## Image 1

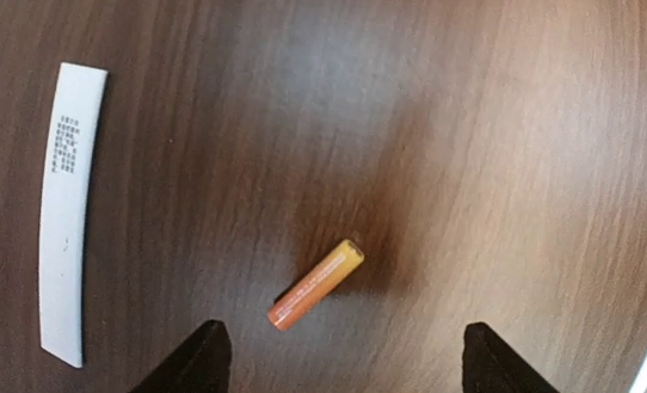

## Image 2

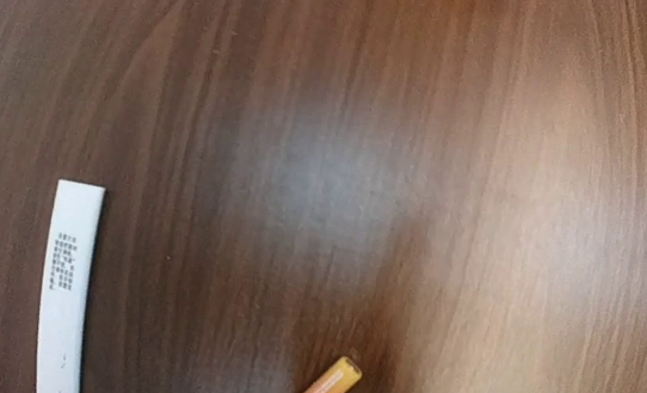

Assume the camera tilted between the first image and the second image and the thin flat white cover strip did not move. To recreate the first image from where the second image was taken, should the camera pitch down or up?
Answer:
down
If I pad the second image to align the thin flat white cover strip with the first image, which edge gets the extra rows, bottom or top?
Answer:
bottom
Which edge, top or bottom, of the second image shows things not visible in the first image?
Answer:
top
